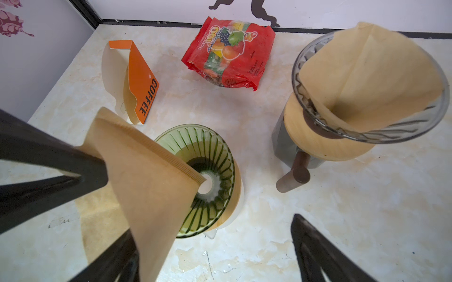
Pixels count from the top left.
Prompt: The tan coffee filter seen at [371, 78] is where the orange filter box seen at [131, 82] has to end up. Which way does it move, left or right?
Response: Right.

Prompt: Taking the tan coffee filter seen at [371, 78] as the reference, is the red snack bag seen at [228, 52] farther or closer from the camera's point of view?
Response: Farther.

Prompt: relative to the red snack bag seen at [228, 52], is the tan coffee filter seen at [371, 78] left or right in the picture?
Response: Right.

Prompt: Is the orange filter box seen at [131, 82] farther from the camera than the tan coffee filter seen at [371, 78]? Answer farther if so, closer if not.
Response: Farther.

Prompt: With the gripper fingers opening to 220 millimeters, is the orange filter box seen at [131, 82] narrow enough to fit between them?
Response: Yep.

